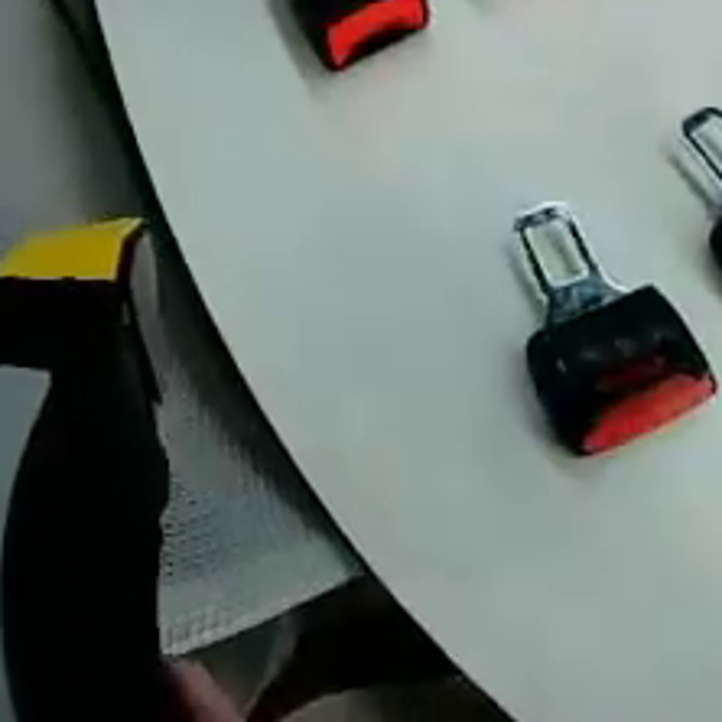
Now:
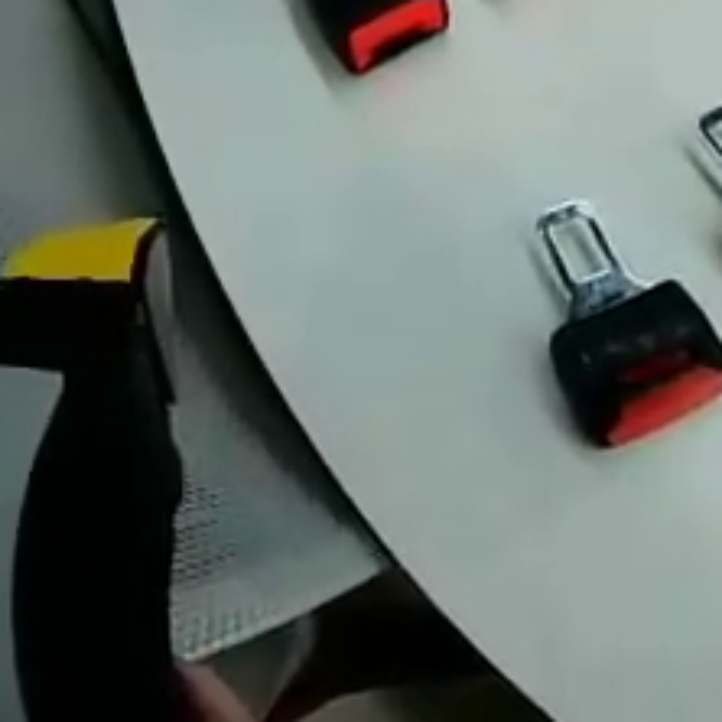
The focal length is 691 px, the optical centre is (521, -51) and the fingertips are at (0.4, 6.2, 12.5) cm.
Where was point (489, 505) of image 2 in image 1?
[464, 515]
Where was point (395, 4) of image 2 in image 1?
[375, 0]
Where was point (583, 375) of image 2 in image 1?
[560, 382]
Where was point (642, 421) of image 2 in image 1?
[618, 429]
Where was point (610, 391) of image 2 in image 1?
[586, 398]
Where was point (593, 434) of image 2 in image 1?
[569, 441]
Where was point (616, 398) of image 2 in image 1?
[592, 405]
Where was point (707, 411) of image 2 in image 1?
[686, 420]
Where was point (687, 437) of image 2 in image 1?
[666, 446]
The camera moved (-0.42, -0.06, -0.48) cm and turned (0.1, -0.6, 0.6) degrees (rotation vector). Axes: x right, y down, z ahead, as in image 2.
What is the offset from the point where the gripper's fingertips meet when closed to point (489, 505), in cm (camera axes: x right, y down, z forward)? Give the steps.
Same point in image 1: (464, 515)
Lens distortion: too large to triangulate
Estimated depth ~ 16.7 cm
Right of the camera ~ -1.0 cm
Down from the camera ~ 17.8 cm
From the fingertips = (right, down, depth) - fingertips = (-1.0, 17.8, 16.7) - (0.4, 6.2, 12.5) = (-1.4, 11.6, 4.2) cm
Would closing now pinch that exact spot? no
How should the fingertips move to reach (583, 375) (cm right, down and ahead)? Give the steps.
Same point in image 1: (560, 382)
Lens distortion: too large to triangulate
Estimated depth ~ 18.8 cm
Right of the camera ~ 2.0 cm
Down from the camera ~ 13.5 cm
From the fingertips = (right, down, depth) - fingertips = (2.0, 13.5, 18.8) - (0.4, 6.2, 12.5) = (1.6, 7.3, 6.3) cm
Would closing now pinch that exact spot? no
